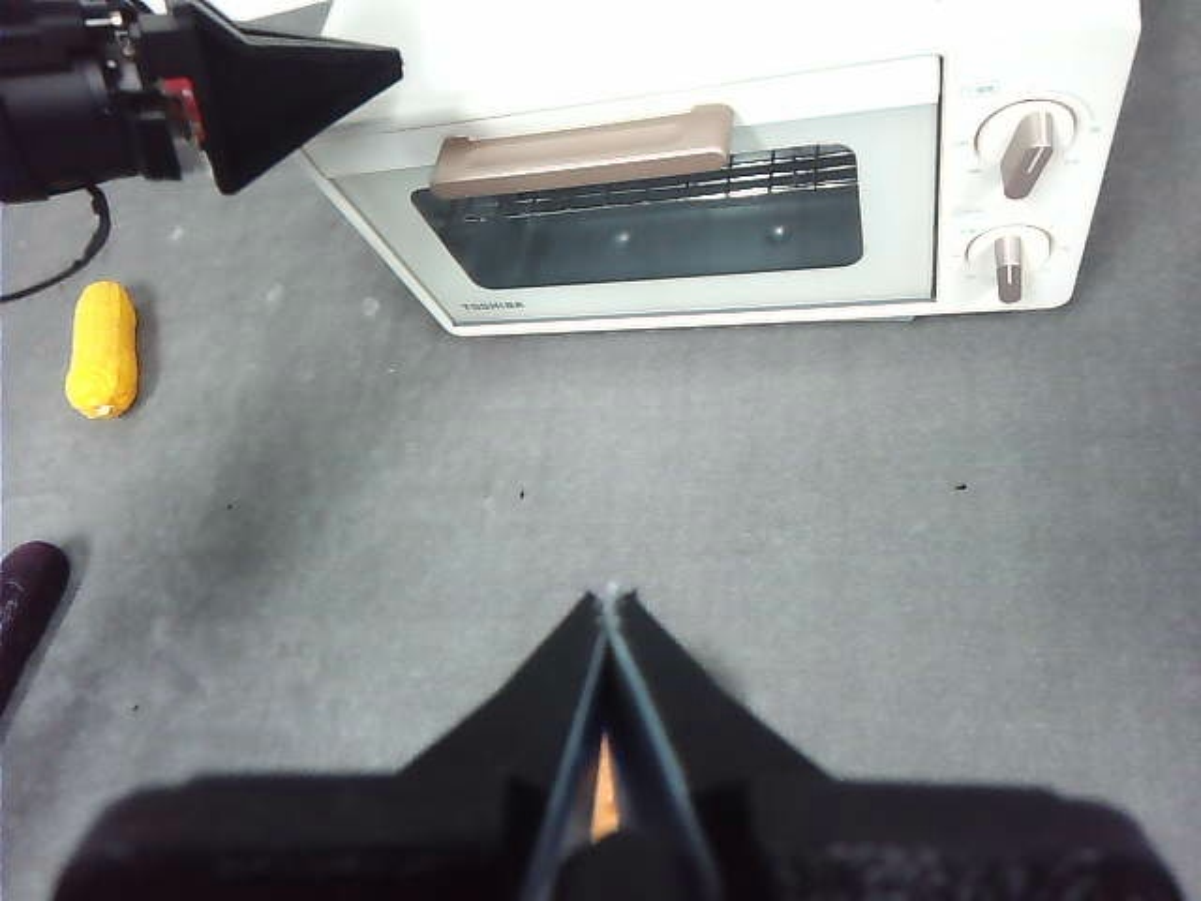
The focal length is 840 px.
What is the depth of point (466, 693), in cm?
47.3
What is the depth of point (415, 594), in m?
0.509
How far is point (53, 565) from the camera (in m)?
0.581
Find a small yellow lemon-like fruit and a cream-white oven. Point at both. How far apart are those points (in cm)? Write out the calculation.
Small yellow lemon-like fruit: pixel (102, 376), depth ~ 62.6 cm
Cream-white oven: pixel (623, 164), depth ~ 35.1 cm
Offset in the image plane ~ 38.7 cm
Depth offset = 62.6 - 35.1 = 27.5 cm
Distance = sqrt(offset in the image plane**2 + depth offset**2) = sqrt(38.7**2 + 27.5**2) = 47.5 cm
